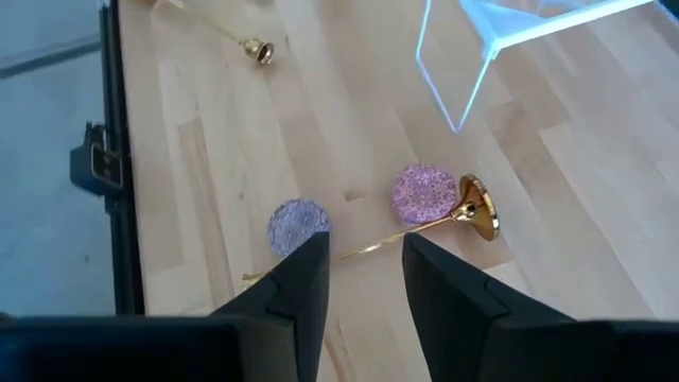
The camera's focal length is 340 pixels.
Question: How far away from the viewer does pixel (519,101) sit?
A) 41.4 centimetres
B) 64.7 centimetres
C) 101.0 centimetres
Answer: A

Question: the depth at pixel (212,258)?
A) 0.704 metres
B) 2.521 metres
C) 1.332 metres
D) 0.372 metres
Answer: D

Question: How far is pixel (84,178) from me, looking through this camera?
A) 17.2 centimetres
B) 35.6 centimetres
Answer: B

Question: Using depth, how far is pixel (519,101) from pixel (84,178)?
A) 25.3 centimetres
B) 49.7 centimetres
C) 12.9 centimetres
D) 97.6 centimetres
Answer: B

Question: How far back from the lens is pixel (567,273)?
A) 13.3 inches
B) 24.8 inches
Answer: A

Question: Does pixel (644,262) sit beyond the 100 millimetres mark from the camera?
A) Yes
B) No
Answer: A

